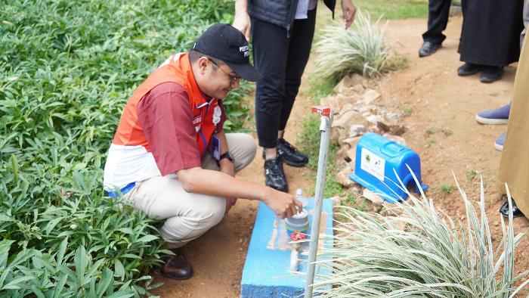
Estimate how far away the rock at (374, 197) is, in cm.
319.9
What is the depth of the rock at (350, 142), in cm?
383.1
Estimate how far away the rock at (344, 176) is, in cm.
348.2
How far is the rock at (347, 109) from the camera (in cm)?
433.6
